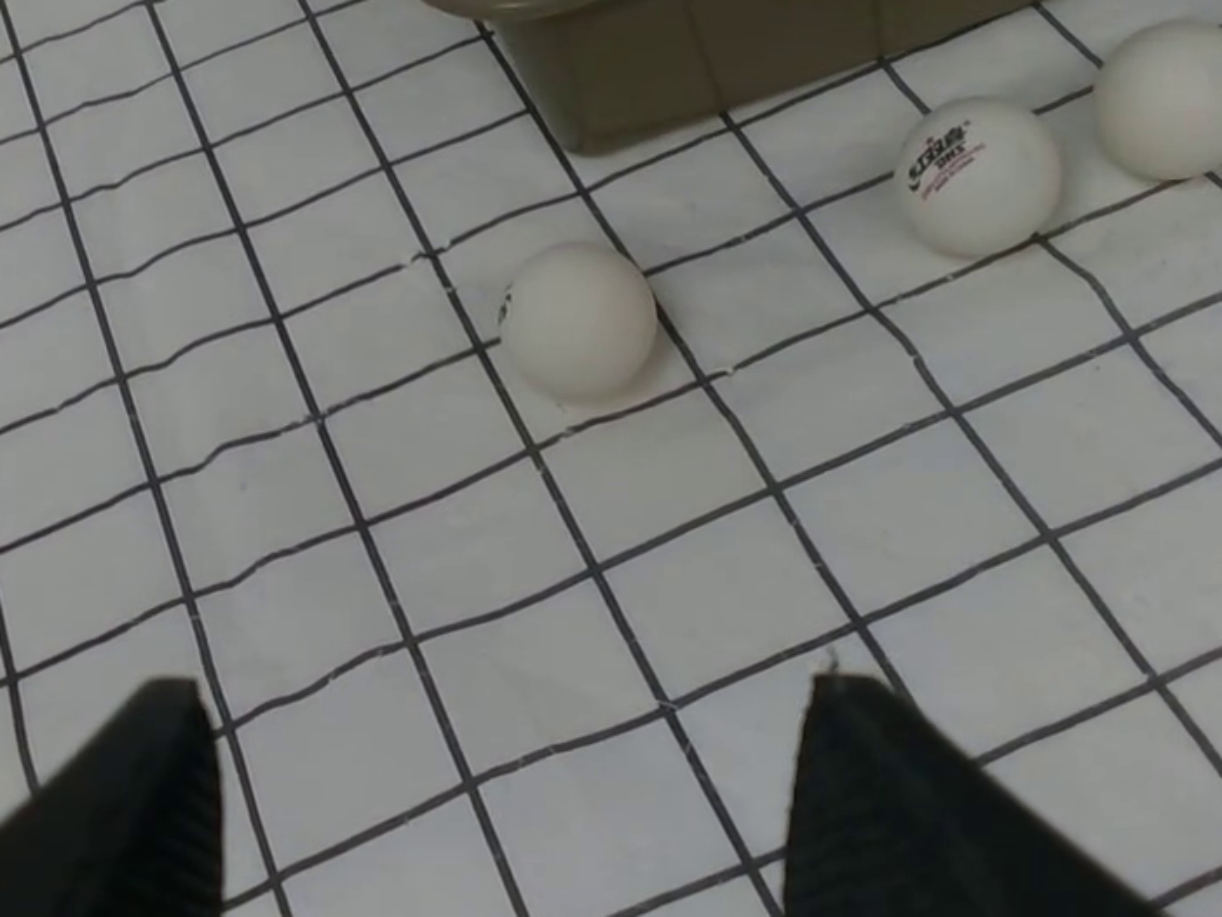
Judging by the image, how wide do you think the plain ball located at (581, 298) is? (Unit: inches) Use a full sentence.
The width of the plain ball located at (581, 298) is 1.5 in.
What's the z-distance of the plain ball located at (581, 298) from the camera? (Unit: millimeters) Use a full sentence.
In camera coordinates, the plain ball located at (581, 298) has a depth of 386 mm.
